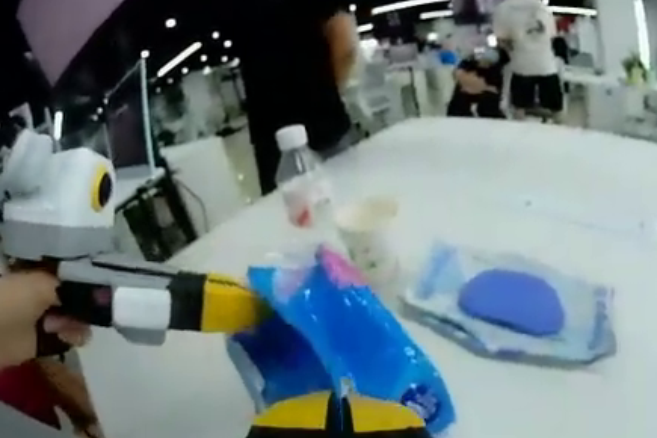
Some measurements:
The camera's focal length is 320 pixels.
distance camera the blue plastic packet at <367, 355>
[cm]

14.9 cm.

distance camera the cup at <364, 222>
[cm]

33.5 cm.

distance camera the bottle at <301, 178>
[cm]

34.7 cm.

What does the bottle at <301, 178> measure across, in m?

Close to 0.051 m.

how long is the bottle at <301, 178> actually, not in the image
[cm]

Around 12.0 cm long.

